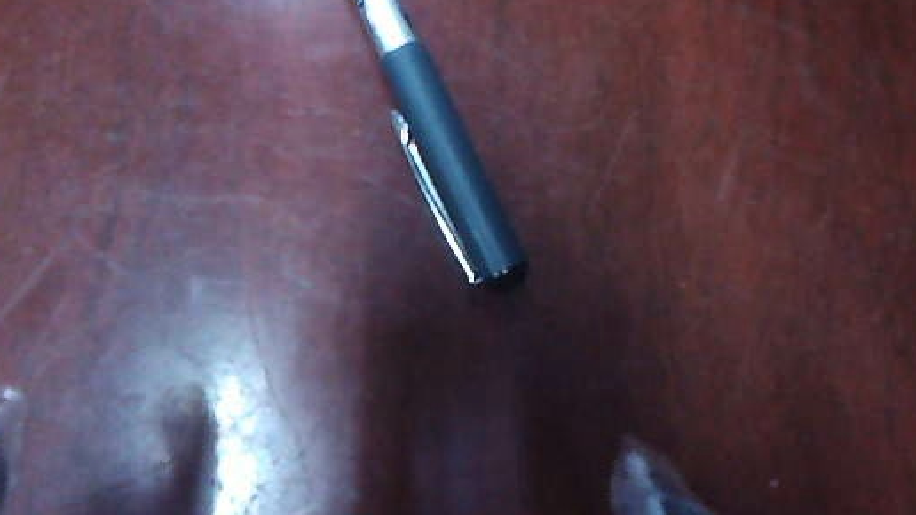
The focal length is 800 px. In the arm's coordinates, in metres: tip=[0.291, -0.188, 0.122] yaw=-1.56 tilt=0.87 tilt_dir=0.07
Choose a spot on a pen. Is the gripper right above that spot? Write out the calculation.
Pen: at (430, 130)
Going straight down, the gripper lands at: (366, 465)
Error right in the picture ~ 0.013 m
Error up in the picture ~ 0.070 m
Picture right, in the arm's axes = (cos(yaw), sin(yaw)) = (cos(-1.56), sin(-1.56)) = (0.011, -1.000)
Picture up, in the arm's axes = (-sin(yaw), cos(yaw)) = (1.000, 0.011)
Move = error right * picture right + error up * picture up = 0.013 * (0.011, -1.000) + 0.070 * (1.000, 0.011) = (0.070, -0.012) m
New position = tip + move = (0.291, -0.188) + (0.070, -0.012) = (0.361, -0.200) m
Distance to move = sqrt(0.070**2 + (-0.012)**2) = 0.071 m
Lined up (within 0.02 m)? 0.071 >= 0.02, so no
